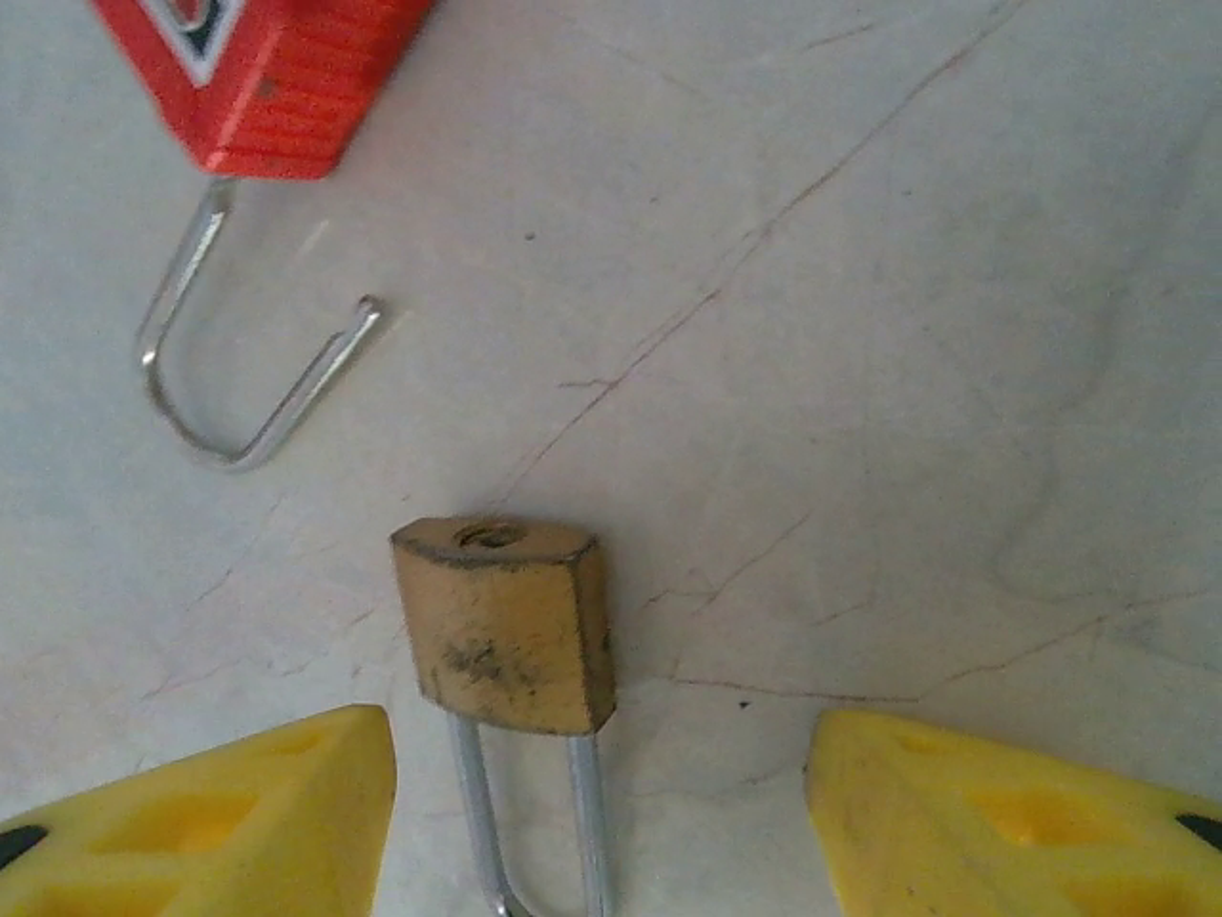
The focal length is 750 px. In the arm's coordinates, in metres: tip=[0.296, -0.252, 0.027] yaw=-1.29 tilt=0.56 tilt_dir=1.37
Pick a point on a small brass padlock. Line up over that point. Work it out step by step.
Small brass padlock: pixel (505, 625)
Going straight down, the gripper lands at: (643, 706)
Gap right in the picture ≈ -0.014 m
Gap up in the picture ≈ 0.014 m
Picture right, in the arm's axes = (cos(yaw), sin(yaw)) = (cos(-1.29), sin(-1.29)) = (0.277, -0.961)
Picture up, in the arm's axes = (-sin(yaw), cos(yaw)) = (0.961, 0.277)
Move = gap right · picture right + gap up · picture up = -0.014 · (0.277, -0.961) + 0.014 · (0.961, 0.277) = (0.010, 0.017) m
Goal = tip + move = (0.296, -0.252) + (0.010, 0.017) = (0.306, -0.235) m
Length of the move = √(0.010² + 0.017²) = 0.01972 m
Lined up to begin with (within 0.02 m)? 0.01972 < 0.02, so yes
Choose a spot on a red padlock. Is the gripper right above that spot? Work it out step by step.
Red padlock: pixel (268, 67)
Going straight down, the gripper lands at: (643, 706)
Gap right in the picture ≈ -0.040 m
Gap up in the picture ≈ 0.081 m
Picture right, in the arm's axes = (cos(yaw), sin(yaw)) = (cos(-1.29), sin(-1.29)) = (0.277, -0.961)
Picture up, in the arm's axes = (-sin(yaw), cos(yaw)) = (0.961, 0.277)
Move = gap right · picture right + gap up · picture up = -0.040 · (0.277, -0.961) + 0.081 · (0.961, 0.277) = (0.067, 0.061) m
Goal = tip + move = (0.296, -0.252) + (0.067, 0.061) = (0.363, -0.191) m
Length of the move = √(0.067² + 0.061²) = 0.091 m
Lined up (within 0.02 m)? 0.091 ≥ 0.02, so no
